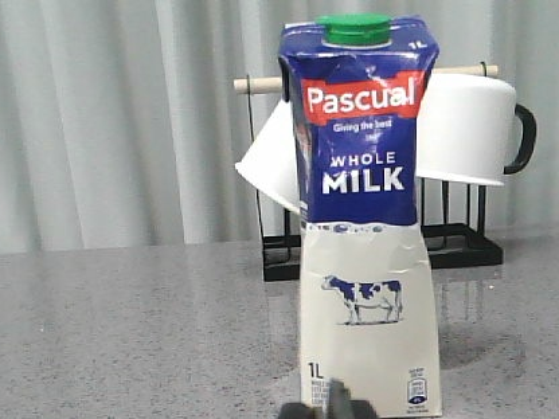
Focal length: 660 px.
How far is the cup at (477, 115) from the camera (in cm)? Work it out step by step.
Real span ≈ 8.7 cm
Opposite edges: (470, 183), (482, 76)
Span in the image = sqrt((482 - 470)^2 + (183 - 76)^2) = 108 px
Distance = focal length * real span / span in the image = 660 * 8.7 / 108 = 53.2 cm
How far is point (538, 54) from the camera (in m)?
0.75
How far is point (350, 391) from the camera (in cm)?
33.1
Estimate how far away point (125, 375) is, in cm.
42.4
